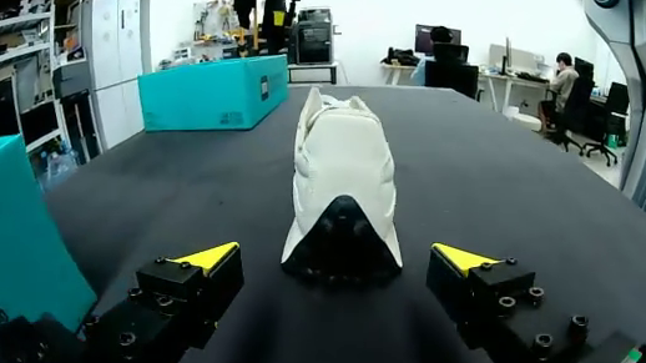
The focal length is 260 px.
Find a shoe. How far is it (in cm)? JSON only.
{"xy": [343, 236], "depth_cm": 15.1}
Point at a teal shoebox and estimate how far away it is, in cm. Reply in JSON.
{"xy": [230, 92], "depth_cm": 48.4}
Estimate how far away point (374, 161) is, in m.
0.150
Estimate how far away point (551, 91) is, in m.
2.376
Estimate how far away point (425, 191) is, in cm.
29.3
